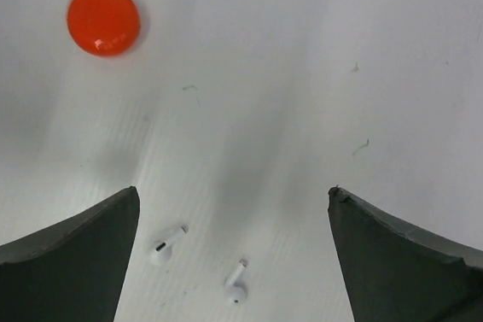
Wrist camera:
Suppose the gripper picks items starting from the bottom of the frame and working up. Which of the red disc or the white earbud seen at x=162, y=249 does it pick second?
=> The red disc.
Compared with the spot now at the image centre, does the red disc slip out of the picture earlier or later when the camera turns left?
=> Later.
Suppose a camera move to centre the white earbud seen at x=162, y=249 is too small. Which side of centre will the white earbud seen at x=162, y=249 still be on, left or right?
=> Left.
